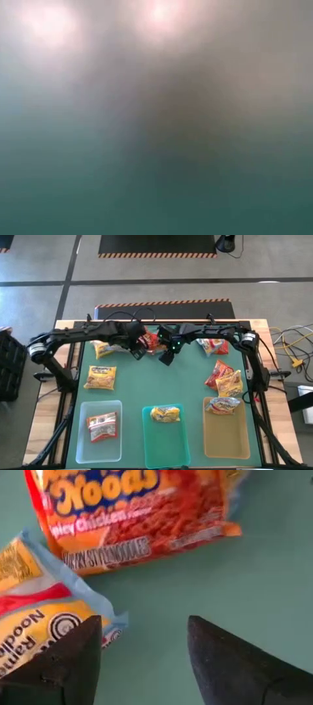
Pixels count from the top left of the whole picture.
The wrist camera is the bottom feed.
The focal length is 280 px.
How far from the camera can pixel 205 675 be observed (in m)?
0.092

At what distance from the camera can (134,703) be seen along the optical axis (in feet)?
0.760

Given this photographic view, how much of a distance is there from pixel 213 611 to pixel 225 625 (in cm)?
1.4

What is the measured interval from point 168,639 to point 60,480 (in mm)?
149

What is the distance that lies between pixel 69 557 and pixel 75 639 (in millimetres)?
142

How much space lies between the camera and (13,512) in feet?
0.745

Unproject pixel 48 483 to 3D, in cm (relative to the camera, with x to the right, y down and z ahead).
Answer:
(-7.5, -7.1, 17.8)

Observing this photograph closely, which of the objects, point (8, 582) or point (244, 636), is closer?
point (8, 582)

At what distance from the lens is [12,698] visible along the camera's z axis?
36mm

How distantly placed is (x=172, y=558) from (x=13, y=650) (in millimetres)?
140

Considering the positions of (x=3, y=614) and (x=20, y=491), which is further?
(x=20, y=491)

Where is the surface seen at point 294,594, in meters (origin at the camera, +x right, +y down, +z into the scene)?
(0.110, 0.005, 0.237)

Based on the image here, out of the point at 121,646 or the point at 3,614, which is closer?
the point at 3,614

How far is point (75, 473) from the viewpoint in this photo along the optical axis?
0.175 meters

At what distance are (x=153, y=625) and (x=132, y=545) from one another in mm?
71

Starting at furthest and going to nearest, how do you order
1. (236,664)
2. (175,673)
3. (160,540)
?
(175,673) > (160,540) > (236,664)

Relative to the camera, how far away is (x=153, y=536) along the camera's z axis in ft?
0.648

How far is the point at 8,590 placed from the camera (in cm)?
17.7

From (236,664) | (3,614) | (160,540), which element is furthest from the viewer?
(160,540)

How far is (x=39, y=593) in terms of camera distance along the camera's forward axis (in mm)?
186

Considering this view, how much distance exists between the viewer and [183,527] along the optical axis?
19.5cm

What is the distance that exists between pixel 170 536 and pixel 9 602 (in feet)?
0.393

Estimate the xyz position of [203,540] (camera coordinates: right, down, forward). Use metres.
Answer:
(0.033, -0.034, 0.204)
